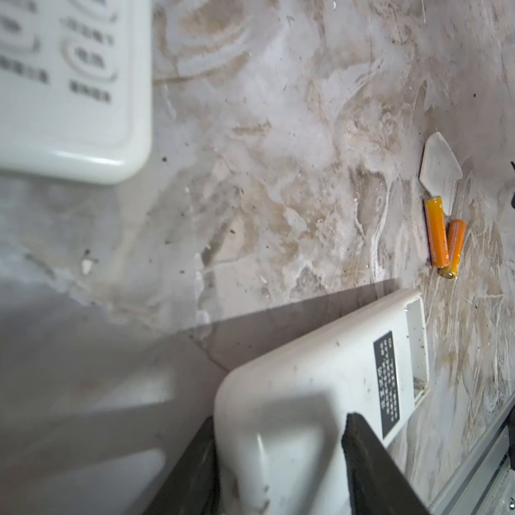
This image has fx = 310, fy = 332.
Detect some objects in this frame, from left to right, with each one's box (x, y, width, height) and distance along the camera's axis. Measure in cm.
- orange battery: [424, 196, 26, 71]; 19.9 cm
- orange battery: [439, 219, 27, 60]; 22.0 cm

